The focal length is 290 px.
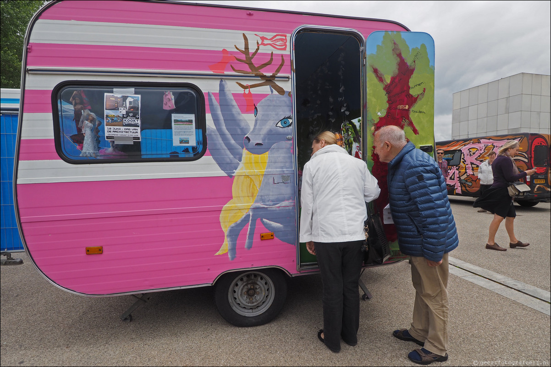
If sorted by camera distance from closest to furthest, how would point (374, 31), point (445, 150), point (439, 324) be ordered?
point (439, 324) → point (374, 31) → point (445, 150)

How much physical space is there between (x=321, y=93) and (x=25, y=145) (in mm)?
4007

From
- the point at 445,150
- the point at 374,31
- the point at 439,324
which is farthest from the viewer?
the point at 445,150

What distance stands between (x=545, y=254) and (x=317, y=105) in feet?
15.6

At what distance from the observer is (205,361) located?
2514 millimetres

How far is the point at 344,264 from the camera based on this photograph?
256 cm

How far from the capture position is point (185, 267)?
2.67 meters

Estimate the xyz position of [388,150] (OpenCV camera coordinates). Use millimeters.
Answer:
(1000, -291, 2596)

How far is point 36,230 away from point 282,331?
2370mm

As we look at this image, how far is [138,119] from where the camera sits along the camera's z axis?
2559mm

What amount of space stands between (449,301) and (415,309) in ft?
3.73

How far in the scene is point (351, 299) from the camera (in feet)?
8.50

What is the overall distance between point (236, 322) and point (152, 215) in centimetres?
137

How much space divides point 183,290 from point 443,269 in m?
3.08

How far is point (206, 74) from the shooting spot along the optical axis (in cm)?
262

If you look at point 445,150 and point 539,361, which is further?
point 445,150

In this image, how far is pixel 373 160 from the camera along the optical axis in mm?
2971

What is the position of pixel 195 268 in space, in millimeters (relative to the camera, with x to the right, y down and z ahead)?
(-737, 787, 2689)

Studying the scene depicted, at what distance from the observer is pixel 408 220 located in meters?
2.46

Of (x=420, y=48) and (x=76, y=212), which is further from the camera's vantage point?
(x=420, y=48)

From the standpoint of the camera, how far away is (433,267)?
2422 mm

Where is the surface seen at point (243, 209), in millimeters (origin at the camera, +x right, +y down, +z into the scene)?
(-297, 241, 2723)
